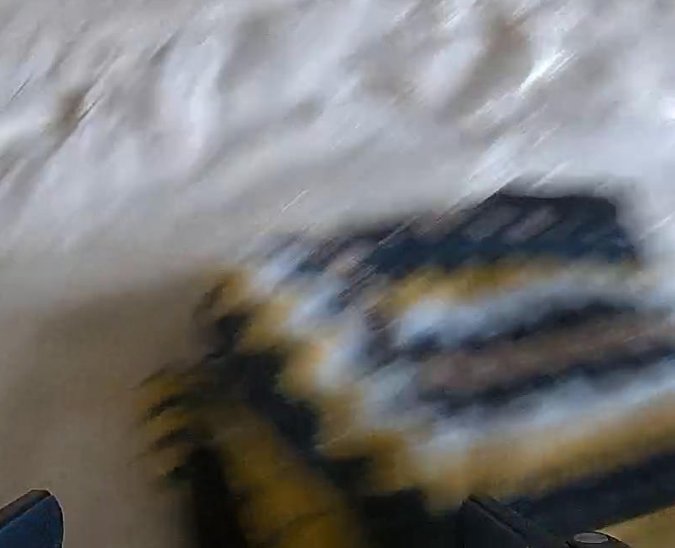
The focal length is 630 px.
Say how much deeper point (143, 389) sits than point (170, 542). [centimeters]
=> 3.5
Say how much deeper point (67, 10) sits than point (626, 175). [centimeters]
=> 9.9
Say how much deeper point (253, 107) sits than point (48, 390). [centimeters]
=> 13.4
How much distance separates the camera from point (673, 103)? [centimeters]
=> 40.1
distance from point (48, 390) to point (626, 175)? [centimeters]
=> 31.3
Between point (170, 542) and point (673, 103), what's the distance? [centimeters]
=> 42.8
